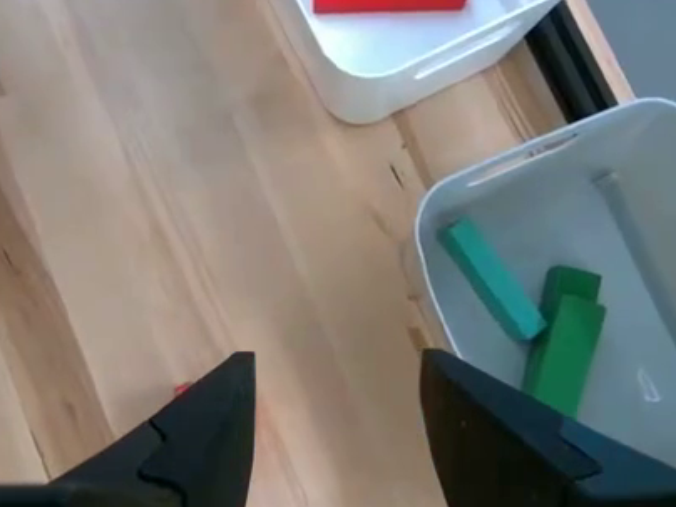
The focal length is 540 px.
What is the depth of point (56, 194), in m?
0.325
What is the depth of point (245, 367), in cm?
9.7
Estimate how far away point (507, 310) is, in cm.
29.0
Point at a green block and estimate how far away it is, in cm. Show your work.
Position in the image: (501, 291)
Opposite edges: (450, 226), (534, 337)
Size in the image = √((534 − 450)² + (337 − 226)²) = 139 px
True size ≈ 7.4 cm
Distance from the camera = focal length × true size ÷ size in the image = 540 × 7.4 ÷ 139 = 28.7 cm
